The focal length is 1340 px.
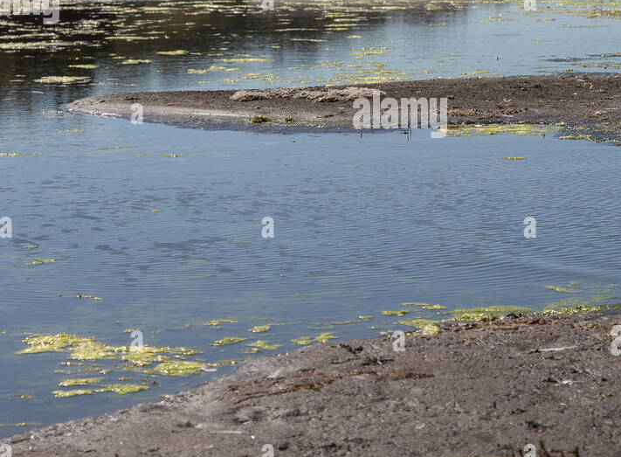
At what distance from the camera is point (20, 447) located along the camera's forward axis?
5.48 metres

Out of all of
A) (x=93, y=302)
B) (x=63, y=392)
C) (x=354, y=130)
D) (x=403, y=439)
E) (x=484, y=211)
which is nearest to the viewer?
(x=403, y=439)

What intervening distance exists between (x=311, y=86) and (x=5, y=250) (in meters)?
6.60

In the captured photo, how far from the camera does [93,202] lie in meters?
10.1

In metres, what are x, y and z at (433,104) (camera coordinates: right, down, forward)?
(1.28, -1.29, 13.80)

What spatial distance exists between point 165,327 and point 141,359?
54 centimetres

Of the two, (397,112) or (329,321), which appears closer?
(329,321)

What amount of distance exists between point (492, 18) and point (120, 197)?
12.8m

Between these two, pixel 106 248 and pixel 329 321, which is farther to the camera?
pixel 106 248

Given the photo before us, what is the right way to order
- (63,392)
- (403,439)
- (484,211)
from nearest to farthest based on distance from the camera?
(403,439), (63,392), (484,211)

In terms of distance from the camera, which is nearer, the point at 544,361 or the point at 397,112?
the point at 544,361

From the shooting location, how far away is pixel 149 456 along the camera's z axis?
17.3ft

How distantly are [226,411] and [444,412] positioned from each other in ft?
3.08

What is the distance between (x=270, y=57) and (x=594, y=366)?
12.1 m

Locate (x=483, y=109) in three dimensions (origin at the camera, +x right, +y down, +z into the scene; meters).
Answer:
(1.75, -1.20, 13.46)

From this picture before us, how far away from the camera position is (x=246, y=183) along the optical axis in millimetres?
10601

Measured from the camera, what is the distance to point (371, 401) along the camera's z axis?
5790 millimetres

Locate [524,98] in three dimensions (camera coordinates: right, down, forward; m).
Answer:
(2.25, -1.37, 13.95)

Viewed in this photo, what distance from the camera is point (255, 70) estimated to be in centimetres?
1652

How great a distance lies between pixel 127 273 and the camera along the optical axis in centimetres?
824

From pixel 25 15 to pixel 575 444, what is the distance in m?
20.8

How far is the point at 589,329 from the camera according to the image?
21.9ft

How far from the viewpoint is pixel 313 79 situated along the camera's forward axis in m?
15.6
